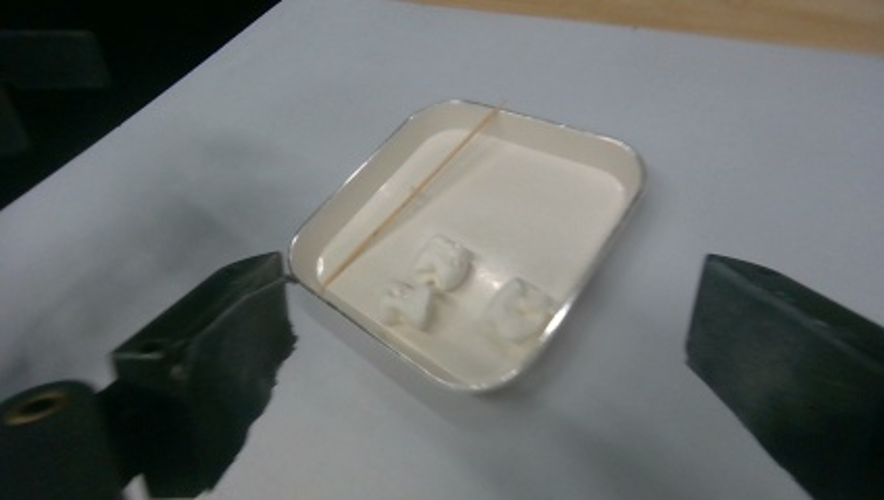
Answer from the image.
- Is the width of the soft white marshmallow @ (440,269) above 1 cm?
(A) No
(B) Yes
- (B)
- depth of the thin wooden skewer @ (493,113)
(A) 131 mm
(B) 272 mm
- (B)
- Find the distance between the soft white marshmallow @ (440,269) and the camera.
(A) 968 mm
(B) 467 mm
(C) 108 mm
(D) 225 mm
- (D)
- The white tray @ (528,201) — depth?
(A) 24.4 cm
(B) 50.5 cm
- (A)
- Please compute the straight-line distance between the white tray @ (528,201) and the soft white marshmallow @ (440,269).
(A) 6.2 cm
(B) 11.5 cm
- (A)
